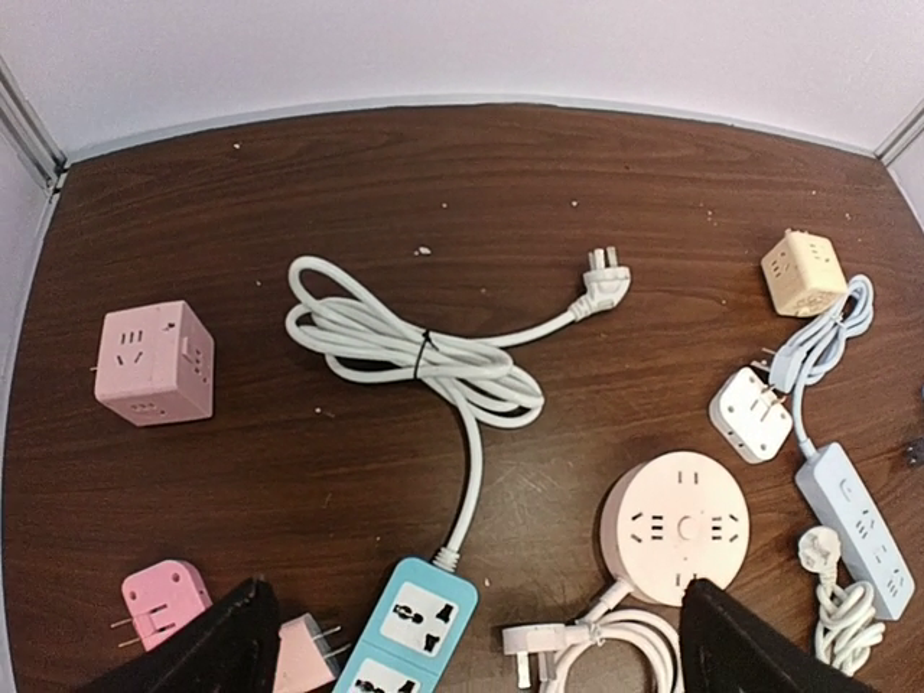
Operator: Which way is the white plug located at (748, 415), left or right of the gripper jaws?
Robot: With the gripper as reference, the white plug located at (748, 415) sits to the right.
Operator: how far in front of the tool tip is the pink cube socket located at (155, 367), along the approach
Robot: Counting only the direction the gripper points, the pink cube socket located at (155, 367) is ahead of the jaw tips by 0.15 meters.
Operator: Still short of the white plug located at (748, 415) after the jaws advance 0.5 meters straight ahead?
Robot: no
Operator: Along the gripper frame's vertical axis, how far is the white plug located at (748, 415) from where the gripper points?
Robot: In the gripper's frame, the vertical correction needed to align with the white plug located at (748, 415) is 0.08 meters down.
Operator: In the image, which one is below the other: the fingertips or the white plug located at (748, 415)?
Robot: The fingertips appear below the white plug located at (748, 415) in the image.
